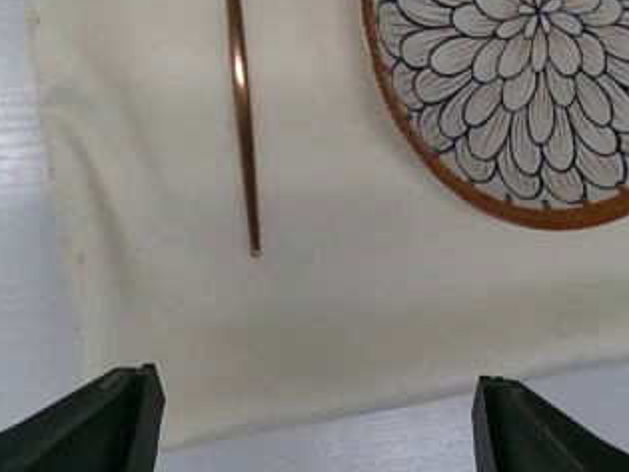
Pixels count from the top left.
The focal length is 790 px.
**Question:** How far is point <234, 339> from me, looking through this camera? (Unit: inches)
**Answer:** around 14.1 inches

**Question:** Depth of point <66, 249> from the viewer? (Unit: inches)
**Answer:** around 13.0 inches

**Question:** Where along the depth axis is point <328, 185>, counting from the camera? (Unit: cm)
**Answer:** around 36.4 centimeters

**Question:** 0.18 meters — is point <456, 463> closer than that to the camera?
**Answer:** no

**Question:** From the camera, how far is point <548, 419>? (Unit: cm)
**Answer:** around 11.5 centimeters

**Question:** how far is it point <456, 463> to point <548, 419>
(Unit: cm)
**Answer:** around 30.6 centimeters

